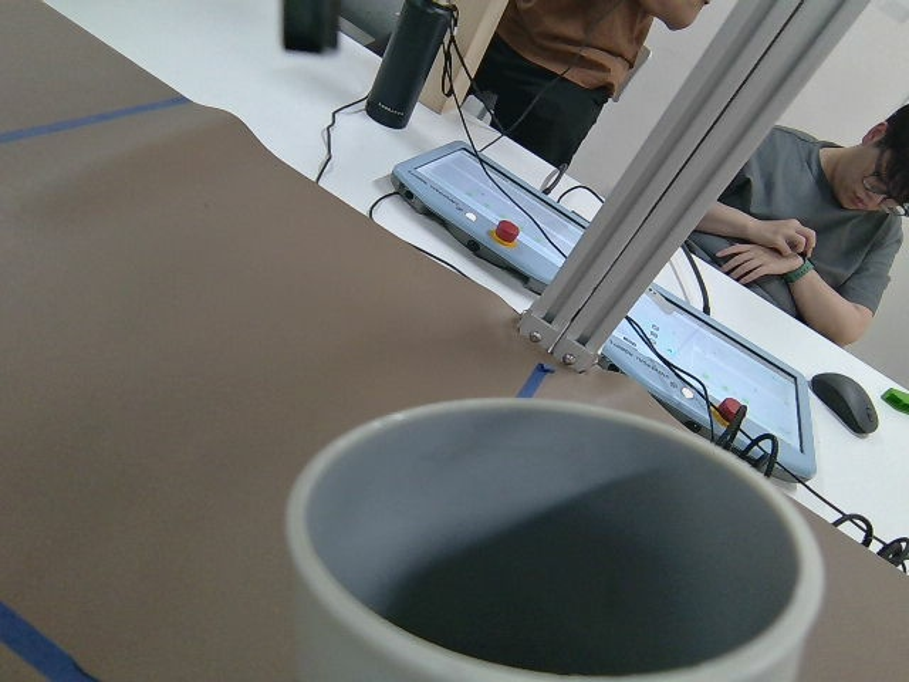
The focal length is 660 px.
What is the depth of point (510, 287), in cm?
80.2
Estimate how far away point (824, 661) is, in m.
0.421
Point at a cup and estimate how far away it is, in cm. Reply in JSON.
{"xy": [509, 539], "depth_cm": 15.3}
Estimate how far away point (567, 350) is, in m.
0.529
